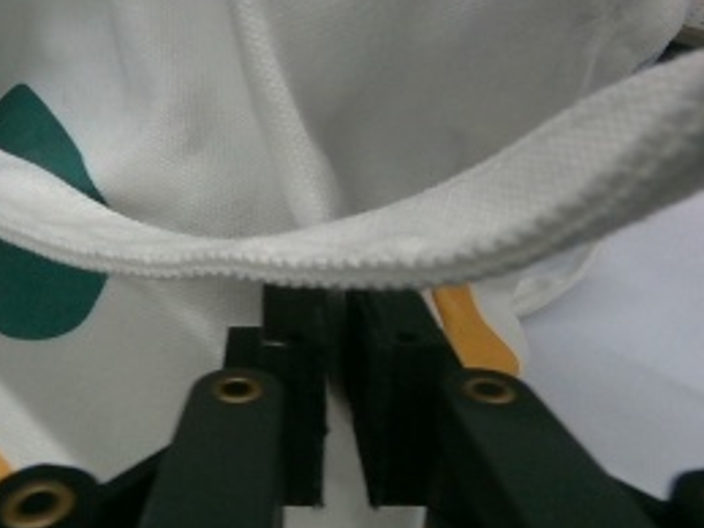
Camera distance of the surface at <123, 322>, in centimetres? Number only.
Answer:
11.8
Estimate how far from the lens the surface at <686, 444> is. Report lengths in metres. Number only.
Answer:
0.227
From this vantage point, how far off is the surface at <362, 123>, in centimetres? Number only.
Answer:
10.4
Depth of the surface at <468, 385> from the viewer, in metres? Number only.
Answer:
0.074
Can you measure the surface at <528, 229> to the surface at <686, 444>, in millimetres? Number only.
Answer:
204
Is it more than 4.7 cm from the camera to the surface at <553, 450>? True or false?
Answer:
True
